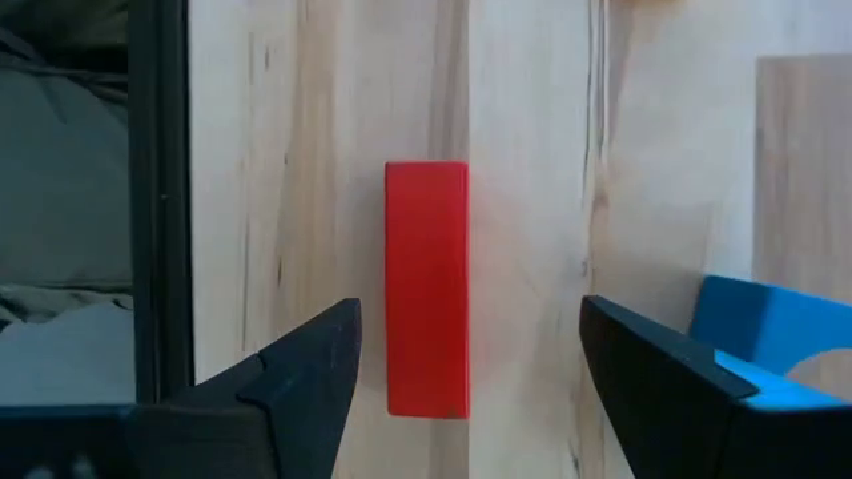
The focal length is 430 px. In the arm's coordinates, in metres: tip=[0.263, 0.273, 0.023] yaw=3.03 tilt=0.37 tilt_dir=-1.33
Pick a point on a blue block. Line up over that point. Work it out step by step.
Blue block: pixel (774, 325)
Spot straight below the gripper: (480, 298)
Offset right in the picture ≈ 0.073 m
Offset up in the picture ≈ -0.002 m
Picture right, in the arm's axes = (cos(yaw), sin(yaw)) = (cos(3.03), sin(3.03)) = (-0.994, 0.111)
Picture up, in the arm's axes = (-sin(yaw), cos(yaw)) = (-0.111, -0.994)
Move = offset right × picture right + offset up × picture up = 0.073 × (-0.994, 0.111) + (-0.002) × (-0.111, -0.994) = (-0.072, 0.010) m
Target = tip + move = (0.263, 0.273) + (-0.072, 0.010) = (0.191, 0.283) m
Length of the move = √((-0.072)² + 0.010²) = 0.073 m
Lined up to begin with (within 0.02 m)? 0.073 ≥ 0.02, so no
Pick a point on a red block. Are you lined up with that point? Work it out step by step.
Red block: pixel (424, 184)
Spot straight below the gripper: (480, 298)
Offset right in the picture ≈ -0.017 m
Offset up in the picture ≈ 0.035 m
Picture right, in the arm's axes = (cos(yaw), sin(yaw)) = (cos(3.03), sin(3.03)) = (-0.994, 0.111)
Picture up, in the arm's axes = (-sin(yaw), cos(yaw)) = (-0.111, -0.994)
Move = offset right × picture right + offset up × picture up = -0.017 × (-0.994, 0.111) + 0.035 × (-0.111, -0.994) = (0.013, -0.037) m
Target = tip + move = (0.263, 0.273) + (0.013, -0.037) = (0.276, 0.236) m
Length of the move = √(0.013² + (-0.037)²) = 0.039 m
Lined up (within 0.02 m)? 0.039 ≥ 0.02, so no
